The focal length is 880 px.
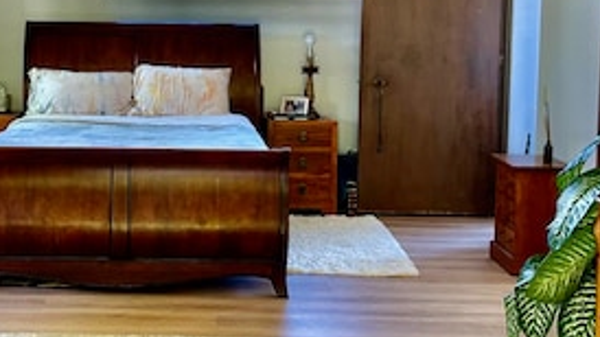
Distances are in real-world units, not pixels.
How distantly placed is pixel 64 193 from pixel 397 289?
1719 mm

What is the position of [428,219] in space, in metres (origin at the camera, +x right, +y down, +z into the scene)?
(0.83, 0.33, 6.12)

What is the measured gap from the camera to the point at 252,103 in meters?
6.13

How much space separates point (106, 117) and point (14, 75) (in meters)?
1.20

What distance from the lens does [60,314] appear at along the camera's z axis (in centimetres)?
392

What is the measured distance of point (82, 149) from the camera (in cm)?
413

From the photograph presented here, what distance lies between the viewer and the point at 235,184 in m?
4.23

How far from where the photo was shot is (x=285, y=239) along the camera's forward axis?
14.2 feet

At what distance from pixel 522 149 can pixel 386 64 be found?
102cm

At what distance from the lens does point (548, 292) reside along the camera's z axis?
3.50m

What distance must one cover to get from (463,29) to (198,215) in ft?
9.02

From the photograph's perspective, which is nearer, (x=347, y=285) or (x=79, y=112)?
(x=347, y=285)

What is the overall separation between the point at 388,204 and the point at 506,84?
3.76 feet

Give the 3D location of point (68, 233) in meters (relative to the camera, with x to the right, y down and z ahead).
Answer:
(-1.10, 0.31, 4.15)

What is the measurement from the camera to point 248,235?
4.27 metres

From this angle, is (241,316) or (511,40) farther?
(511,40)

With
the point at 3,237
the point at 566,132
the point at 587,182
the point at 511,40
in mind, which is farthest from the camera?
the point at 511,40

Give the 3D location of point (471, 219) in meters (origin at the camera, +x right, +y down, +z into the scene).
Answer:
(1.13, 0.33, 6.18)

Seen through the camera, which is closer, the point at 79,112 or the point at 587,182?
the point at 587,182

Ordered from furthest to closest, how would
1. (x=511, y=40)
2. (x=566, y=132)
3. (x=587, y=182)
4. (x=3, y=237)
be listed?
1. (x=511, y=40)
2. (x=566, y=132)
3. (x=3, y=237)
4. (x=587, y=182)

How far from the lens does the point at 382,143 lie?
617cm

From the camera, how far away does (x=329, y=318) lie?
13.4 feet

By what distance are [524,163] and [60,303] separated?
2615 mm
